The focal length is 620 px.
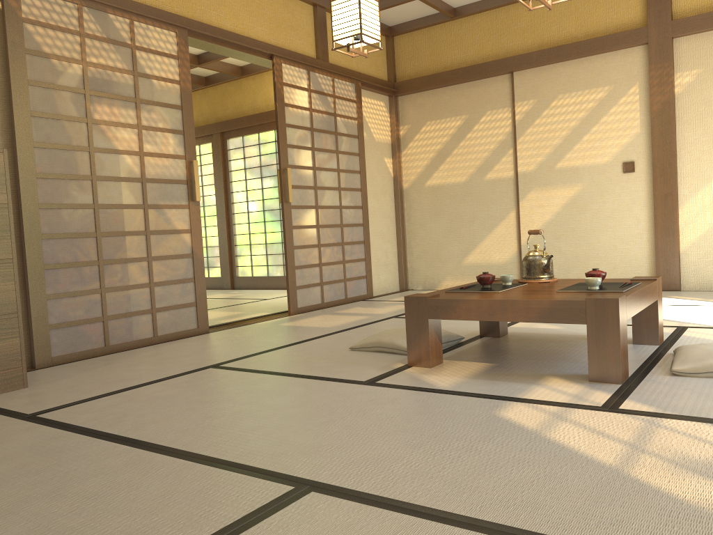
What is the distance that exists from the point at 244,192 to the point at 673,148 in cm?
540

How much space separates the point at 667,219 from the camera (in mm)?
5500

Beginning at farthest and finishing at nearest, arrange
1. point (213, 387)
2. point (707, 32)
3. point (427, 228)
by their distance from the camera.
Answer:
point (427, 228)
point (707, 32)
point (213, 387)

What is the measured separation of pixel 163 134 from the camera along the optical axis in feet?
14.4

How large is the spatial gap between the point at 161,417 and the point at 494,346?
1850mm

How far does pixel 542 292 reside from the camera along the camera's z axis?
2951mm

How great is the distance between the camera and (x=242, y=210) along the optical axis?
8654 mm

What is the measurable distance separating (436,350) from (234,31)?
3.43m

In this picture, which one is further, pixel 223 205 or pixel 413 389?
pixel 223 205

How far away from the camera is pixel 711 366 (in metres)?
2.51

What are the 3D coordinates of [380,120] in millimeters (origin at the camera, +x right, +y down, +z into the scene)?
(268, -1638, 6901)

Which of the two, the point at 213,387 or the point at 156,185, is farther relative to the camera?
the point at 156,185

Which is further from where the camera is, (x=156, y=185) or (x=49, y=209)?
(x=156, y=185)

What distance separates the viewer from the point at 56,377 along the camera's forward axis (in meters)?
3.30

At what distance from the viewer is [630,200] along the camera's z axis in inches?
226

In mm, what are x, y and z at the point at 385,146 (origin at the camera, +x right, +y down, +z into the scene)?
(326, -1364, 6973)

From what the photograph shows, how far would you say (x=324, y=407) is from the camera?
2.41 m

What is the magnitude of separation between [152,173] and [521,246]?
3769 mm

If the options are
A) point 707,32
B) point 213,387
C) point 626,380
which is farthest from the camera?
point 707,32

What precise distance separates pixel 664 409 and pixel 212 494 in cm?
153

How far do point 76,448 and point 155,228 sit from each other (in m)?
2.43

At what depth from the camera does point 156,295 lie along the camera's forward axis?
14.1 ft

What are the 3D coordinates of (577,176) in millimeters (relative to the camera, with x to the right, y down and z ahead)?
(2146, -882, 5993)
